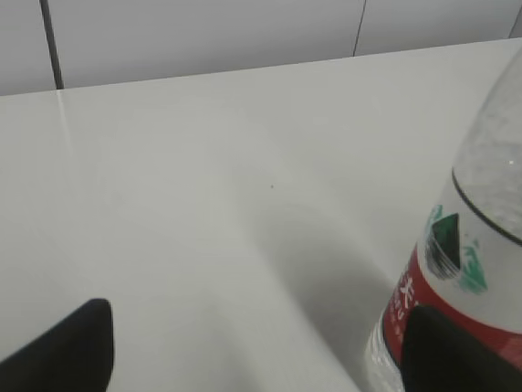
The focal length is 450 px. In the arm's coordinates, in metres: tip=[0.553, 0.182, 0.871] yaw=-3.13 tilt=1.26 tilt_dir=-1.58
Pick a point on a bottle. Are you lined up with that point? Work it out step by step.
Bottle: pixel (476, 267)
Spot straight below the gripper: below the image
Error right in the image ≈ 0.069 m
Error up in the image ≈ 0.028 m
Image right, in the arm's axes = (cos(yaw), sin(yaw)) = (cos(-3.13), sin(-3.13)) = (-1.000, -0.012)
Image up, in the arm's axes = (-sin(yaw), cos(yaw)) = (0.012, -1.000)
Move = error right * image right + error up * image up = 0.069 * (-1.000, -0.012) + 0.028 * (0.012, -1.000) = (-0.069, -0.029) m
Target = tip + move = (0.553, 0.182) + (-0.069, -0.029) = (0.484, 0.153) m
Length of the move = sqrt((-0.069)^2 + (-0.029)^2) = 0.075 m
Lined up (within 0.02 m)? 0.075 >= 0.02, so no
